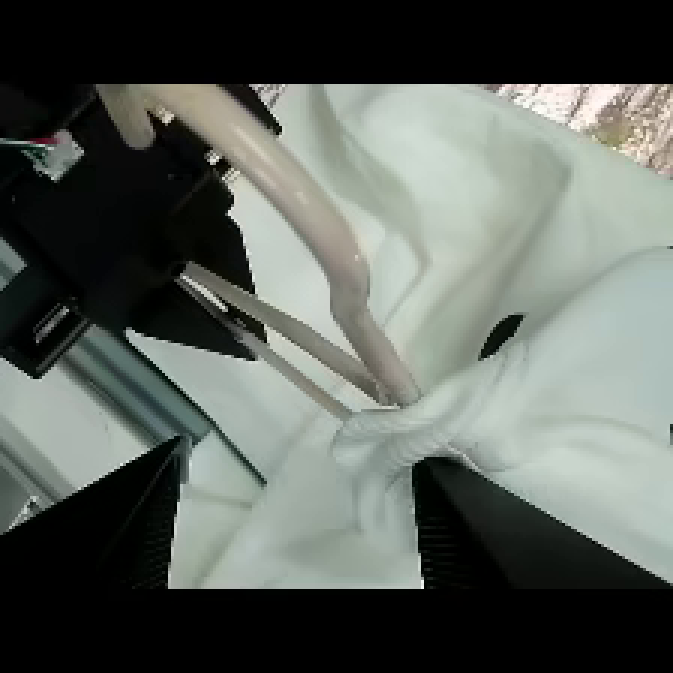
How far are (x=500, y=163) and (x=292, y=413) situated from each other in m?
0.201

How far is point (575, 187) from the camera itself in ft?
1.243

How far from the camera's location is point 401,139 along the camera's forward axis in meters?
0.420

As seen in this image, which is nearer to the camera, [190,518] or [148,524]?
[148,524]

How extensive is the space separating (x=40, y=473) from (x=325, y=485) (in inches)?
9.40

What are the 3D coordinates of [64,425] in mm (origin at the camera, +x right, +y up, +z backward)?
(-177, -42, -534)

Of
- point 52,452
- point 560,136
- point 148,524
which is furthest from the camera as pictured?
point 52,452

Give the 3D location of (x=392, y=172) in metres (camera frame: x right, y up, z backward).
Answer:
(0.061, 0.122, -0.421)

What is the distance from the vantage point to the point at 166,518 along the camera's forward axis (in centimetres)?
17.1

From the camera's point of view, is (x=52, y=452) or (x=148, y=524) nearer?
(x=148, y=524)

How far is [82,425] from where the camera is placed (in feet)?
1.734

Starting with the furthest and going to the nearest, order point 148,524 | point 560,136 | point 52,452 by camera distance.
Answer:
1. point 52,452
2. point 560,136
3. point 148,524

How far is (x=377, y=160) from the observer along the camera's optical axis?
1.390ft

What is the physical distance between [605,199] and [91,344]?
1.188ft

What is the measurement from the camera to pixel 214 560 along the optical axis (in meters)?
0.477

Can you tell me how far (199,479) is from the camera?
48.7cm

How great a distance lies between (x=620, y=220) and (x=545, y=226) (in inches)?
1.49

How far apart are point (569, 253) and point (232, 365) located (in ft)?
0.735

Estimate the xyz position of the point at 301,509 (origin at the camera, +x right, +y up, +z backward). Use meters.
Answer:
(0.007, -0.091, -0.455)

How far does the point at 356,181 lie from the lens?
435mm

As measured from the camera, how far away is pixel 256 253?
1.517 feet

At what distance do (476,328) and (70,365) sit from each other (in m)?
0.306

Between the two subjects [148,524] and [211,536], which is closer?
[148,524]
